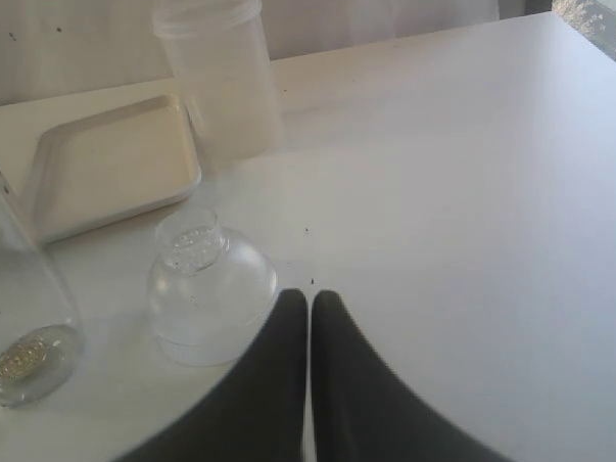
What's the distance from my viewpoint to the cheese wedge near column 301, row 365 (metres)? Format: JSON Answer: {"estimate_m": null}
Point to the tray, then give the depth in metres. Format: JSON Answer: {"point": [109, 167], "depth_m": 0.540}
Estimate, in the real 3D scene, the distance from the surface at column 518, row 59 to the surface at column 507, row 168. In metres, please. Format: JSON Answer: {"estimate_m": 0.221}
